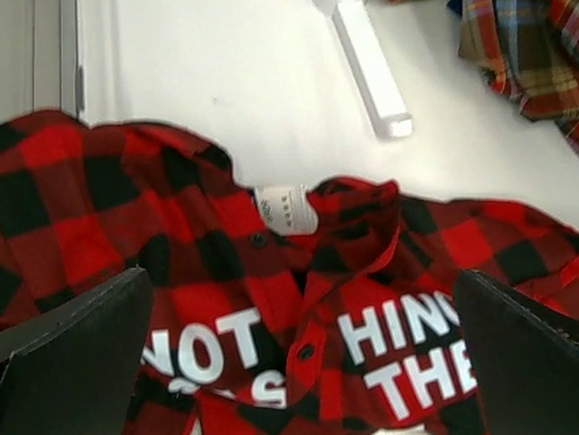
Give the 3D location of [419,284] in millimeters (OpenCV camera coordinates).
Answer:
(107, 55, 433)

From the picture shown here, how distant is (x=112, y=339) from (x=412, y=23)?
1.767 ft

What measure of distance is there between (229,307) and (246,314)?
0.043ft

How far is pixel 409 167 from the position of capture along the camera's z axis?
50.8 centimetres

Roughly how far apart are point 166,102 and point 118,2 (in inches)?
5.01

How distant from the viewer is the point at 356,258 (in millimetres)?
386

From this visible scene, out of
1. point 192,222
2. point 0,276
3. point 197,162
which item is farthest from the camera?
point 197,162

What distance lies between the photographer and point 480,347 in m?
0.129

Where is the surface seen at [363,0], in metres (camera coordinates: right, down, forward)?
(0.078, -0.228, 0.553)

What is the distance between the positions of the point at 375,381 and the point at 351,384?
20mm

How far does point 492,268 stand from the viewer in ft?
1.465

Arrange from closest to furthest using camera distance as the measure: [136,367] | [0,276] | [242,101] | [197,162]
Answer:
[136,367], [0,276], [197,162], [242,101]

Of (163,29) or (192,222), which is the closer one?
(192,222)

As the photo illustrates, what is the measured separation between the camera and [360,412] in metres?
0.361

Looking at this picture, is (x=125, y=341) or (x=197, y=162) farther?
(x=197, y=162)

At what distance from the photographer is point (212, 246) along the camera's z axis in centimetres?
37.3

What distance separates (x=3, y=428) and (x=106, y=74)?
47.1 centimetres

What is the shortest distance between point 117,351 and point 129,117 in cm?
39.7

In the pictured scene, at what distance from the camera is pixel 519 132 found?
53.9 centimetres

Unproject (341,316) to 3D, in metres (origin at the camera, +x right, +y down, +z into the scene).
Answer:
(0.037, 0.070, 0.374)

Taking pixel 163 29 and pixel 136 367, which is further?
pixel 163 29

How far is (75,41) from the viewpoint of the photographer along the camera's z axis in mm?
408

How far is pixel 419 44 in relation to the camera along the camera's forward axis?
22.21 inches
